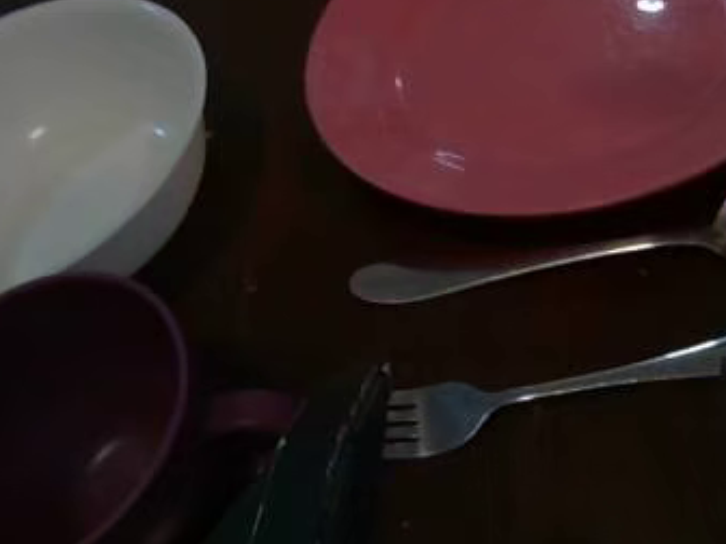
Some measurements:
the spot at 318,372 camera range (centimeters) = 31
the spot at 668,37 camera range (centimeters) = 34
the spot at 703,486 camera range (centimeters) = 24
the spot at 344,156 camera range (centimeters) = 33
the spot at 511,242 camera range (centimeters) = 31
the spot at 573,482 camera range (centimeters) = 25
